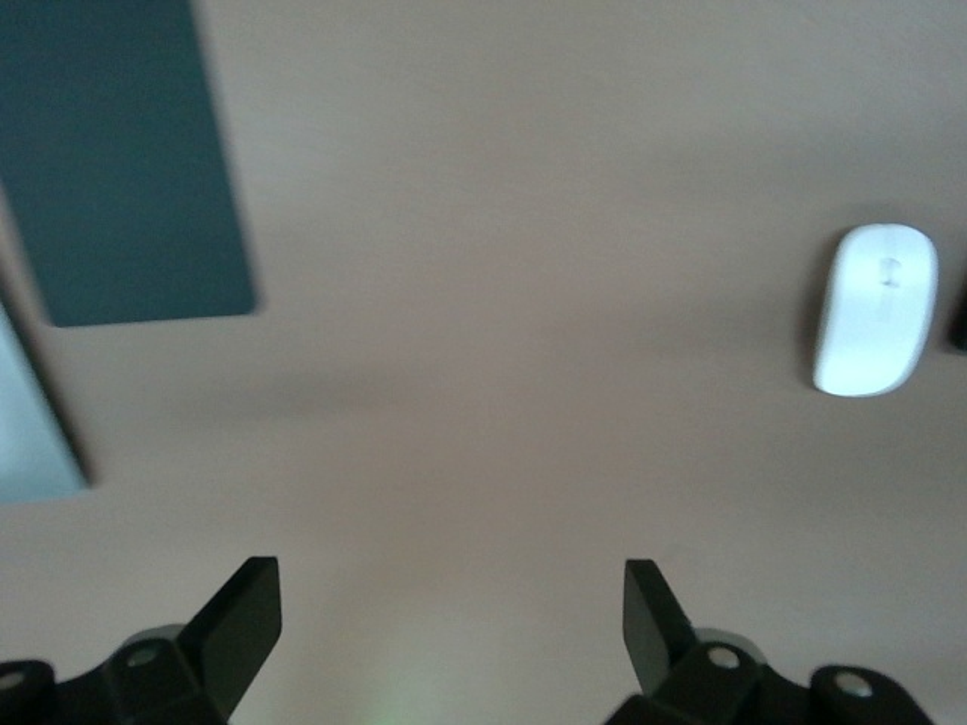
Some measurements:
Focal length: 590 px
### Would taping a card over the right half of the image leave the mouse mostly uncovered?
no

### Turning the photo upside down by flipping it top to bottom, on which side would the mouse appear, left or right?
right

